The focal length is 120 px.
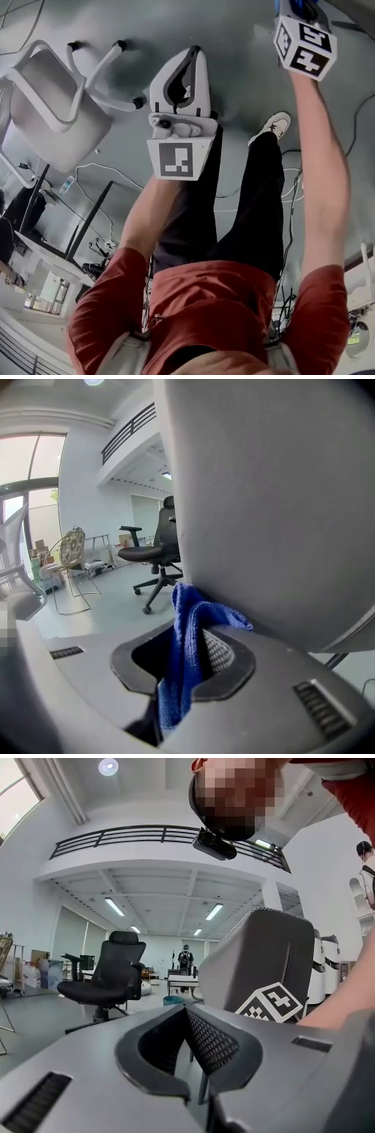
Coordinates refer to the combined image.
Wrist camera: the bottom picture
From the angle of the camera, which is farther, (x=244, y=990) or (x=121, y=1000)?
(x=121, y=1000)

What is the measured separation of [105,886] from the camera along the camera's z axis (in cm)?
264.3

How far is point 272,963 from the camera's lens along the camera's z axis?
0.279 m

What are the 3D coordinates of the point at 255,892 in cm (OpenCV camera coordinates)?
(185.4, -144.5, 290.7)

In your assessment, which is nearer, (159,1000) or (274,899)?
(274,899)

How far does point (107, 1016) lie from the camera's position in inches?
30.80

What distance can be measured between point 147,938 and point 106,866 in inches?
166.66

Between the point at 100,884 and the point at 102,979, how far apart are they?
2838 mm

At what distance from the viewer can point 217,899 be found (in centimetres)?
331.4

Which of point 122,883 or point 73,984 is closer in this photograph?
point 73,984

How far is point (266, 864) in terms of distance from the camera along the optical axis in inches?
80.36

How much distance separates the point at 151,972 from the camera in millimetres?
5509

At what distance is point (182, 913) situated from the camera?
14.697 feet

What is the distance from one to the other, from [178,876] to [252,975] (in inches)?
110.23

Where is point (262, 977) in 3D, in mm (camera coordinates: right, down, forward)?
(192, 82, 280)

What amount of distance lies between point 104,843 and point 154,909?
8.315 ft

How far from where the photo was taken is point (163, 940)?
5859 millimetres
